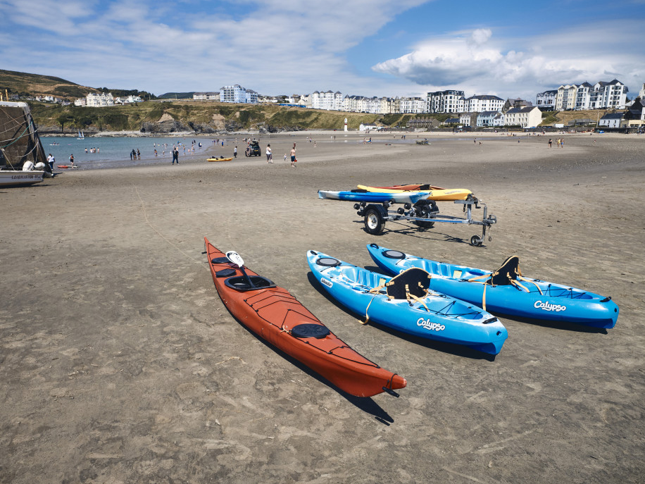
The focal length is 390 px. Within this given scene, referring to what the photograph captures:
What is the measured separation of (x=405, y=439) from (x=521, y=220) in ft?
46.0

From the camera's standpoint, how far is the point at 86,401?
18.1ft

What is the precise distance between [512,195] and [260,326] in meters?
19.7

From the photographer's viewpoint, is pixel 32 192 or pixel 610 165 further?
pixel 610 165

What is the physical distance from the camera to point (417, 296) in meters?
7.75

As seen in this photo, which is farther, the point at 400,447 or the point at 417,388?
the point at 417,388

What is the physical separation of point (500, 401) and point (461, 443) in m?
1.24

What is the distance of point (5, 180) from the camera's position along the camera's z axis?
81.3 feet

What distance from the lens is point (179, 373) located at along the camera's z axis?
6257 mm

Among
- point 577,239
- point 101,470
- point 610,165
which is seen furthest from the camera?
point 610,165

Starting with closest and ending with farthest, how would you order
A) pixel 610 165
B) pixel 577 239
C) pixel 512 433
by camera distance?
pixel 512 433
pixel 577 239
pixel 610 165

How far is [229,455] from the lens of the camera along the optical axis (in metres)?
4.67

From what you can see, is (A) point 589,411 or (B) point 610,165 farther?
(B) point 610,165

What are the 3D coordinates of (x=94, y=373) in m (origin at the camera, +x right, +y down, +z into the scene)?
(-3.71, 2.14, 6.15)

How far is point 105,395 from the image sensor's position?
18.6ft

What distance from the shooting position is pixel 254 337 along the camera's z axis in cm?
750

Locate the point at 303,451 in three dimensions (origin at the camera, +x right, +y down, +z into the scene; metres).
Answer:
(-0.23, 2.60, 4.77)

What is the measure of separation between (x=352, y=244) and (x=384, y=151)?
154 feet

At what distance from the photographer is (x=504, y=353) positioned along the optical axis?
282 inches

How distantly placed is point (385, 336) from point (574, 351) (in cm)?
341

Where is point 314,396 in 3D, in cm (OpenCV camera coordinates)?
(-13, 236, 587)

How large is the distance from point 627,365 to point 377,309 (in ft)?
14.1

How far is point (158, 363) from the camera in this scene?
6.52 metres
